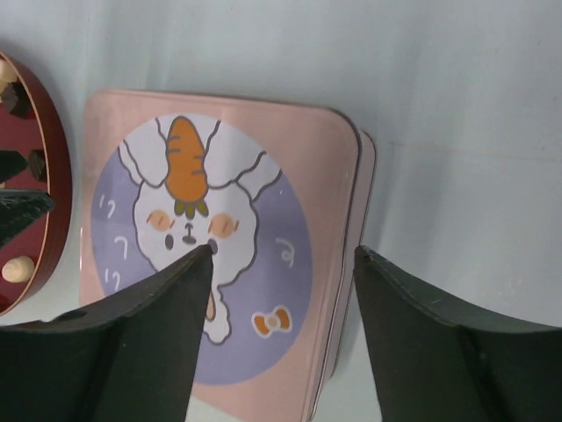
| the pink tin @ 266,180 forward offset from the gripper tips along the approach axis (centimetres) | 4.5 |
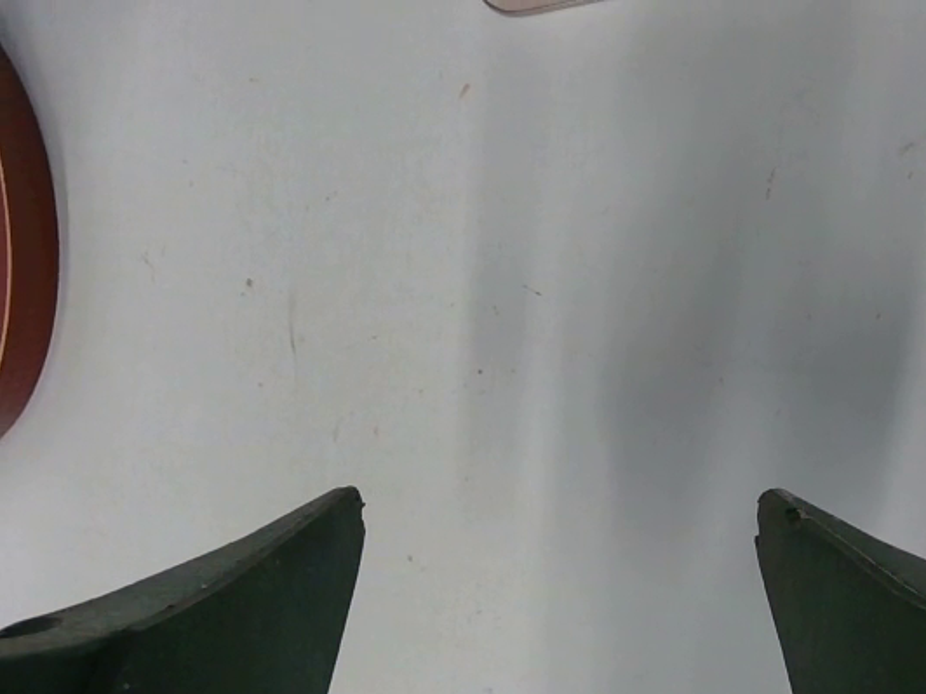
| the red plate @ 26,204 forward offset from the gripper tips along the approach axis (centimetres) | 21.5 |
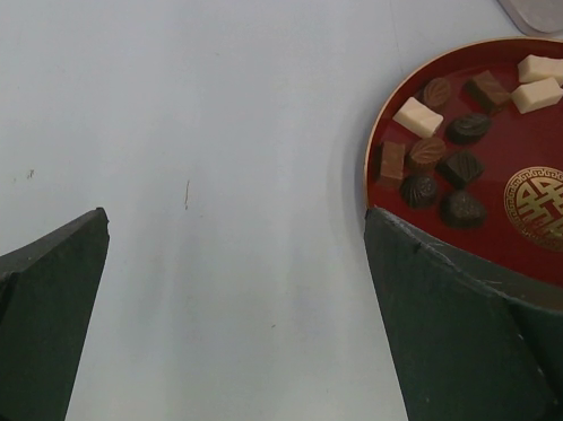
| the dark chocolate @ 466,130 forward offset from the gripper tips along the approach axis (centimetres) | 17.3 |
